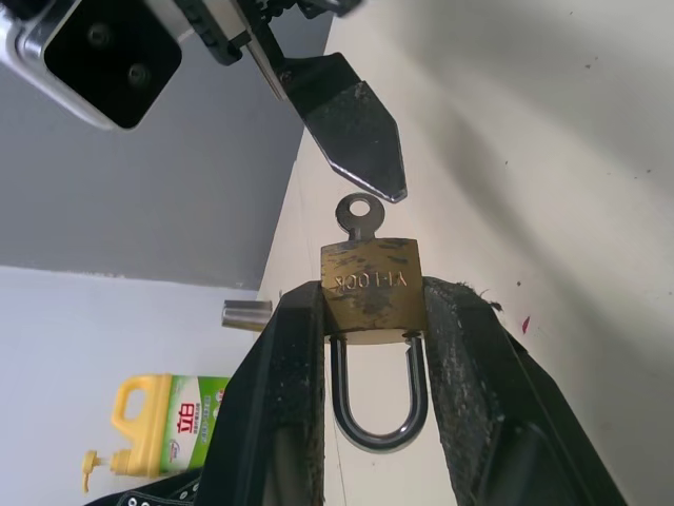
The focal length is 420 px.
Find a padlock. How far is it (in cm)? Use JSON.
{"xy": [371, 274], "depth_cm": 9.6}
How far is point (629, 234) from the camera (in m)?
0.128
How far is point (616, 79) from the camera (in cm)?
13.9
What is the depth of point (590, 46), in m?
0.150
